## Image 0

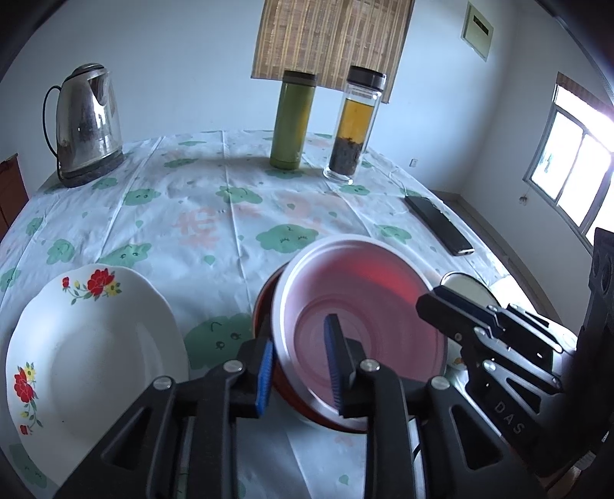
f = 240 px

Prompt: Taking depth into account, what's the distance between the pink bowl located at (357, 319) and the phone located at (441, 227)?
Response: 12.0 inches.

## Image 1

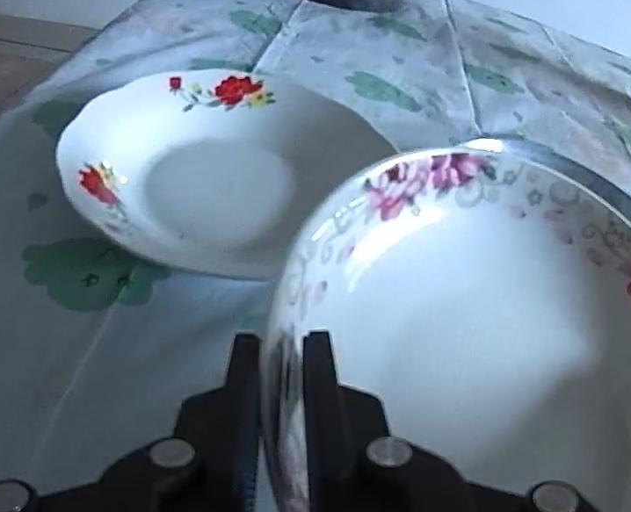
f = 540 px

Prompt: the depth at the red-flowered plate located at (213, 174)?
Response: 11.1 inches.

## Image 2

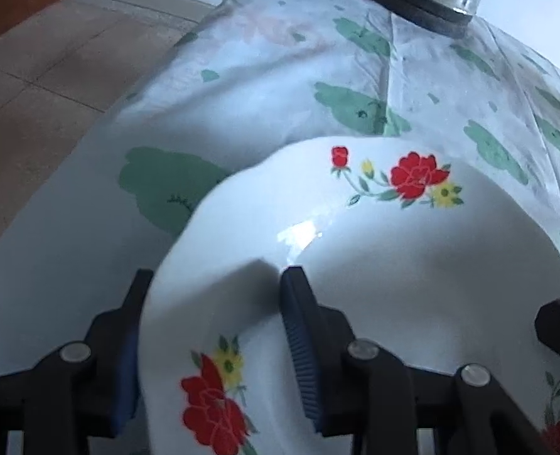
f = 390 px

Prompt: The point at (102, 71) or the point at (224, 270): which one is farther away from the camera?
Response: The point at (102, 71).

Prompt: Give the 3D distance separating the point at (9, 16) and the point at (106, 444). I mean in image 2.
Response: 80.9 inches.

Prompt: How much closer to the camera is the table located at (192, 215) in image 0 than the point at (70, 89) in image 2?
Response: 38.5 inches.

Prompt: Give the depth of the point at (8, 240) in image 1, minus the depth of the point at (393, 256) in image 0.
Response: 2.7 inches.

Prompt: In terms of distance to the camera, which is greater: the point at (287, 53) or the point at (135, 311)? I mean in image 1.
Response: The point at (287, 53).

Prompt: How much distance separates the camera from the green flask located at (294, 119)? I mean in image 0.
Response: 13.6 inches.

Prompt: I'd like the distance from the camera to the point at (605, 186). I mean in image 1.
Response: 12.7 inches.

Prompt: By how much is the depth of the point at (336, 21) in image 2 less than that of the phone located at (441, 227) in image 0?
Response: 2.0 inches.

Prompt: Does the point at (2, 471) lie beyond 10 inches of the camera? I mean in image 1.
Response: No.

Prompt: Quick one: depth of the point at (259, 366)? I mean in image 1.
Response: 4.3 inches.

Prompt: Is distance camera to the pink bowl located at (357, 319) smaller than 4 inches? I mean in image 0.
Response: No.

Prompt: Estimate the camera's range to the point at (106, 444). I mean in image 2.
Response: 3.8 inches.

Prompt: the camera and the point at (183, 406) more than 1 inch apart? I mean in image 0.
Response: Yes.

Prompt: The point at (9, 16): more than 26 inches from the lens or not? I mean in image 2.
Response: Yes.

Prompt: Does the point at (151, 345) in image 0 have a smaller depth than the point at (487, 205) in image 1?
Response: Yes.

